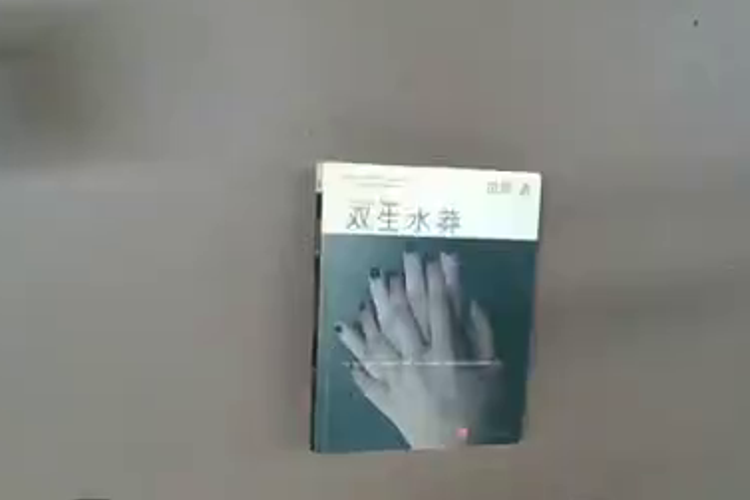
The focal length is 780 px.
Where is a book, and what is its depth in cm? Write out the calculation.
Location: (426, 257)
Edge pixels: (422, 447), (429, 168)
Size in the image = √((429 - 422)² + (447 - 168)²) = 279 px
True size ≈ 20.7 cm
Distance = focal length · true size / size in the image = 780 · 20.7 / 279 = 57.9 cm
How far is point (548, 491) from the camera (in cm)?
62.3
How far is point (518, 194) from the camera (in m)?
0.571
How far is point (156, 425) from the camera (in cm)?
59.9
